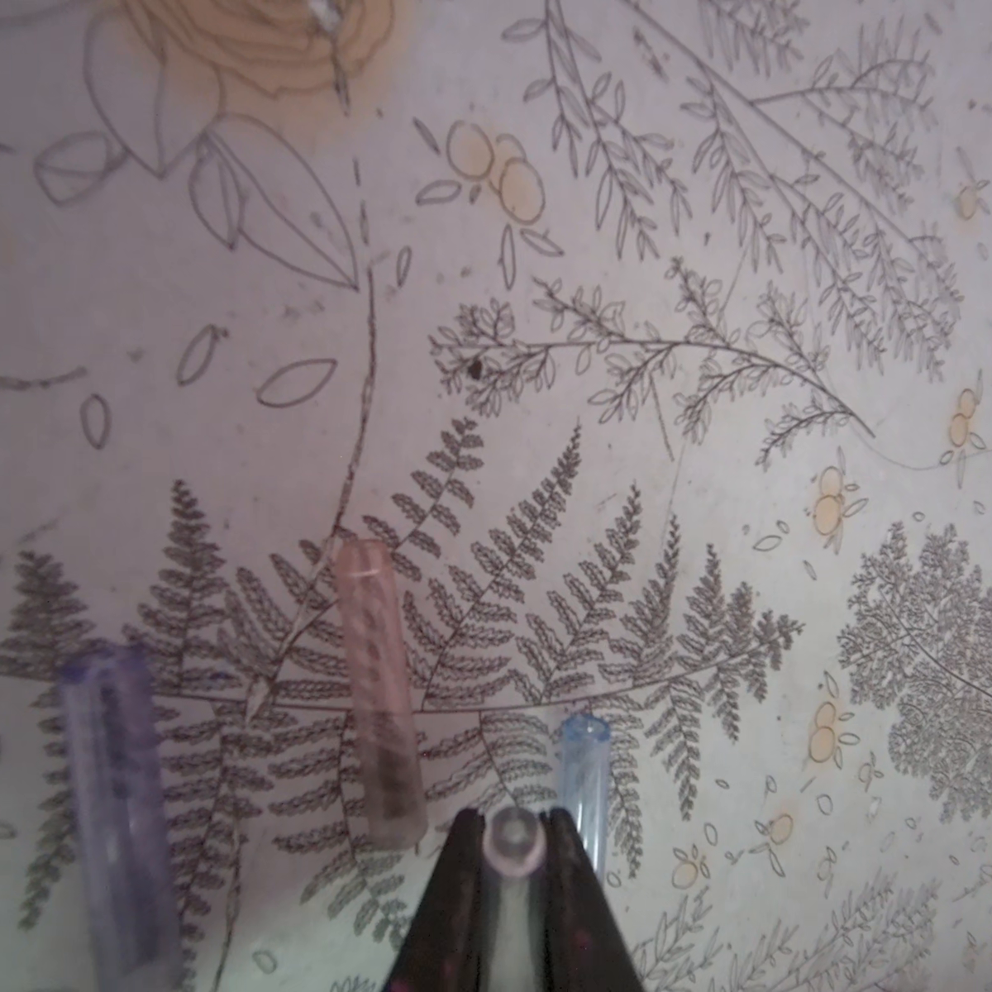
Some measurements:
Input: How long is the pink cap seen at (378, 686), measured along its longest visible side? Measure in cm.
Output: Around 5.3 cm.
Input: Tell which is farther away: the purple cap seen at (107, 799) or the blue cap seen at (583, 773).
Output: The blue cap.
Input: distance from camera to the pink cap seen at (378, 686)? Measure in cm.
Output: Around 9.3 cm.
